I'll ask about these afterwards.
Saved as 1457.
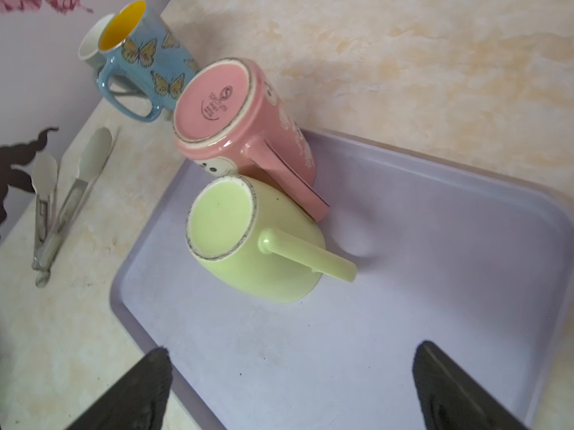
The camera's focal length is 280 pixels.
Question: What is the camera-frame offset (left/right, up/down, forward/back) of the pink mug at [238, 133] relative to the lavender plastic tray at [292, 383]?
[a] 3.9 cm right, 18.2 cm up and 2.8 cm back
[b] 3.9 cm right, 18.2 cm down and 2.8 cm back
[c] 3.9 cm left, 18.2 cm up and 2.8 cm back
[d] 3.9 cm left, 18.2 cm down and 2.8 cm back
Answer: [c] 3.9 cm left, 18.2 cm up and 2.8 cm back

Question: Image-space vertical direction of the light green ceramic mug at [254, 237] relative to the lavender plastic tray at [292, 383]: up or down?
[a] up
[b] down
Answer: [a] up

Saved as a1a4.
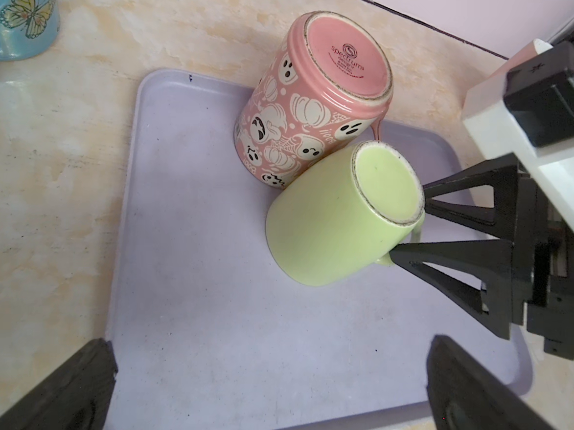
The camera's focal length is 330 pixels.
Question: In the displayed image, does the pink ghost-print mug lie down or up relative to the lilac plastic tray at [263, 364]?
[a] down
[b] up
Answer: [b] up

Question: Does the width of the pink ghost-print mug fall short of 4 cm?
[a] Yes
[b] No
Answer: [b] No

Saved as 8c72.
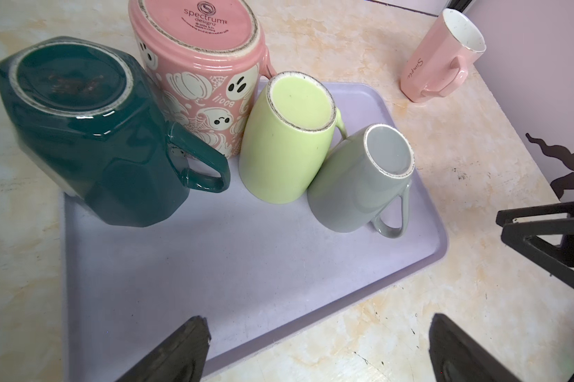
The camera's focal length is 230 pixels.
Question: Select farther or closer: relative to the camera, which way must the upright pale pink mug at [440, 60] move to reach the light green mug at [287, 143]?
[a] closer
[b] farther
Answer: [a] closer

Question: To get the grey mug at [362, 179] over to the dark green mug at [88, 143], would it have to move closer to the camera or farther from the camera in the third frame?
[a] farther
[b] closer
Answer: [b] closer

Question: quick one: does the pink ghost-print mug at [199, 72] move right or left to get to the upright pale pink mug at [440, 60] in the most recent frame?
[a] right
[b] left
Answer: [a] right

